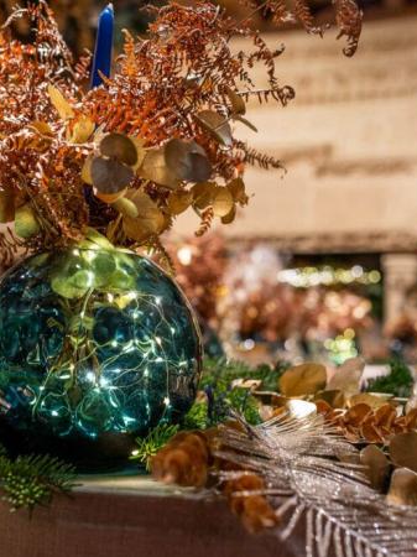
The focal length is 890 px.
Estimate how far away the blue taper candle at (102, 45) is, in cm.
69.4
